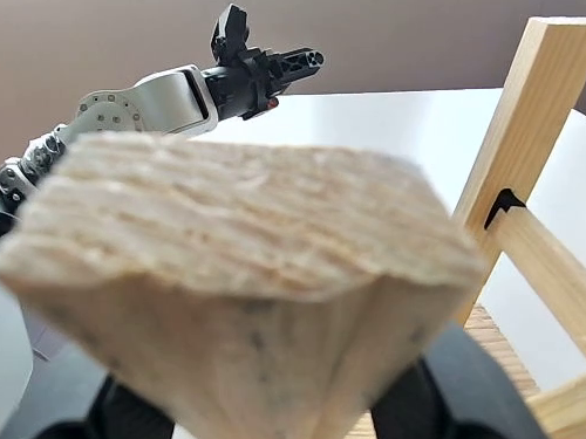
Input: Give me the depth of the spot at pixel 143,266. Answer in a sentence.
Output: That's 4.1 centimeters.
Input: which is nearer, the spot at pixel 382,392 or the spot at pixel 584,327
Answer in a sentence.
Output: It looks like the spot at pixel 382,392 is nearer.
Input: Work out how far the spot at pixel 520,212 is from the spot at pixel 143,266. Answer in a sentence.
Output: The distance is about 20.5 centimeters.
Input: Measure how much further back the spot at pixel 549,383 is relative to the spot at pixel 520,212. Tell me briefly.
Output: Looks like 7.7 centimeters.
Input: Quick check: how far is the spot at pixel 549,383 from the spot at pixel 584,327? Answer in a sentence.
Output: My estimate is 16.6 centimeters.
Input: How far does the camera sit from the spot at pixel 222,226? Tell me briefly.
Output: Around 4.5 centimeters.
